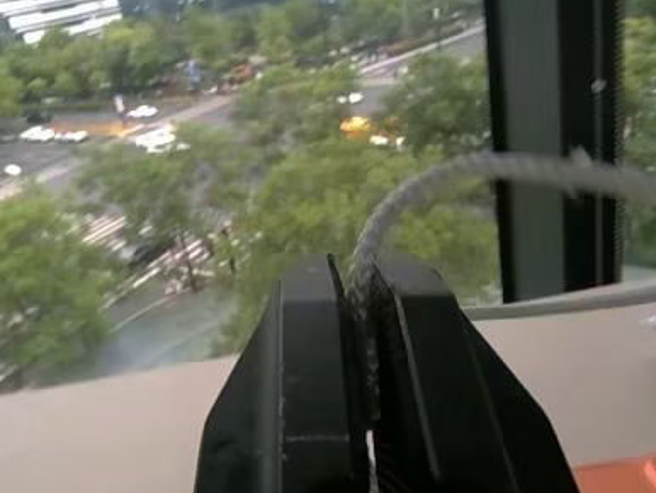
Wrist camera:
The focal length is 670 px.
* **further back: the spot at (369, 242) or the spot at (31, 328):** The spot at (31, 328)
* **viewer distance to the spot at (315, 58):** 97.6 cm
* **closer one (the spot at (31, 303), the spot at (475, 366)):** The spot at (475, 366)
* **more distant: the spot at (486, 395) or the spot at (48, 276):** The spot at (48, 276)
* **point-to-point distance the spot at (475, 366)–the spot at (31, 328):** 109.4 cm
